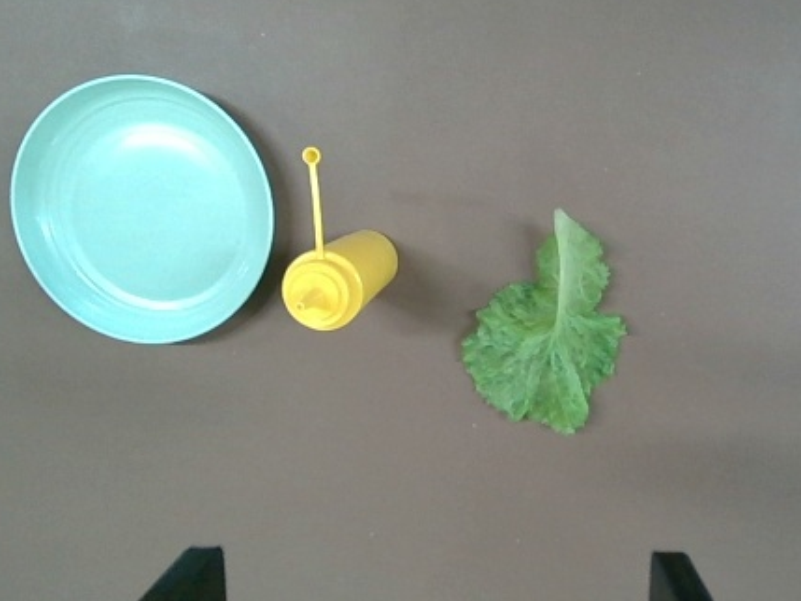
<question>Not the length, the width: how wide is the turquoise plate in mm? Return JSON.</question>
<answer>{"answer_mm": 197}</answer>
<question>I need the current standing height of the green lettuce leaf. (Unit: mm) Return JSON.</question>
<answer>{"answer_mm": 32}</answer>
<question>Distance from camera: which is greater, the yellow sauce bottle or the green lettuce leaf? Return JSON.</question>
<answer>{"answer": "green lettuce leaf"}</answer>
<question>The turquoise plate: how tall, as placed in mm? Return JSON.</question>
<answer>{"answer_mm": 24}</answer>
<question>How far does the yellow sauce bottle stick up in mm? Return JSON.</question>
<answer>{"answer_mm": 152}</answer>
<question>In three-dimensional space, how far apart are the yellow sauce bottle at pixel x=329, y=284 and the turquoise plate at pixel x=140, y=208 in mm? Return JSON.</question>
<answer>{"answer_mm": 235}</answer>
